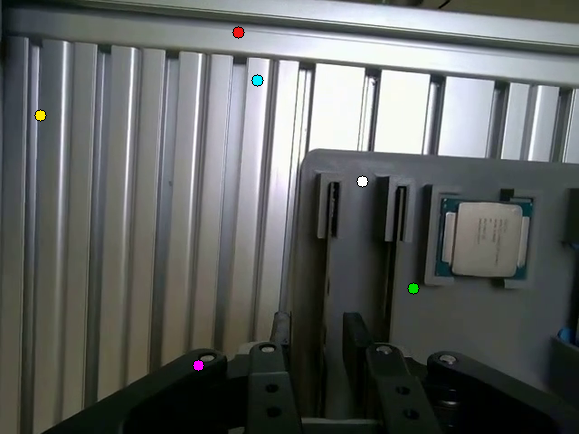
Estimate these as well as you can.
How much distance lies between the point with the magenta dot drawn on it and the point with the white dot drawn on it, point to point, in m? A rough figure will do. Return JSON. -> {"estimate_m": 0.15}
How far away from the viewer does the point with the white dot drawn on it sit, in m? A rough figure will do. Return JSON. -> {"estimate_m": 0.21}
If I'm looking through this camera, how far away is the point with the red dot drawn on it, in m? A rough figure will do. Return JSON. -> {"estimate_m": 0.21}
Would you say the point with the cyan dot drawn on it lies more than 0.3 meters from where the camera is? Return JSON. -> {"estimate": false}
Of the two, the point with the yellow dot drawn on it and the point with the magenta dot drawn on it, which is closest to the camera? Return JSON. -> {"estimate": "point with the magenta dot drawn on it"}
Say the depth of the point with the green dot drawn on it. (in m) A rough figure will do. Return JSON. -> {"estimate_m": 0.21}
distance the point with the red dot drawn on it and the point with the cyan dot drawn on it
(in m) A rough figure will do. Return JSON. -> {"estimate_m": 0.03}
